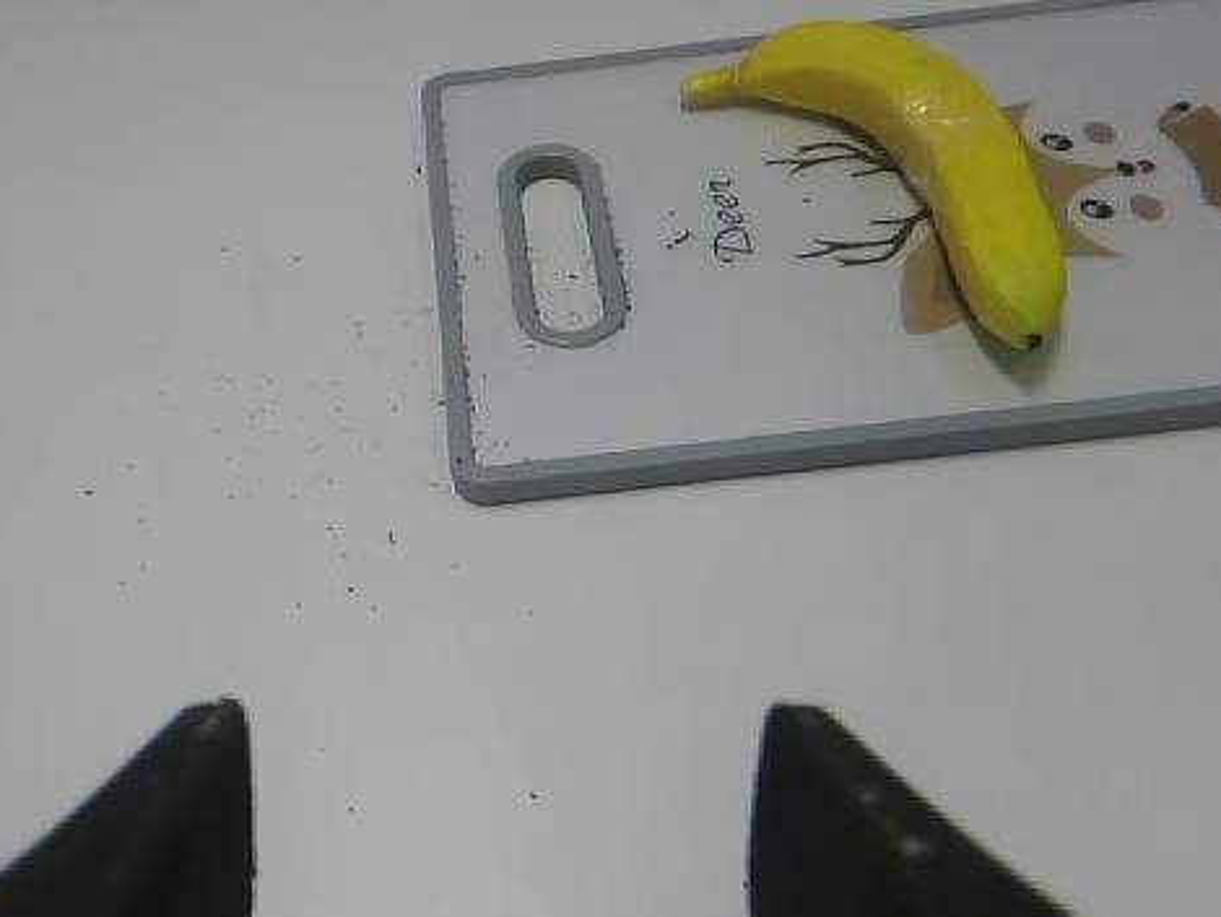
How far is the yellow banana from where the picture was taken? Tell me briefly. I'd estimate 44.5 cm.
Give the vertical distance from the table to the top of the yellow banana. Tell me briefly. It reaches 3.4 cm.
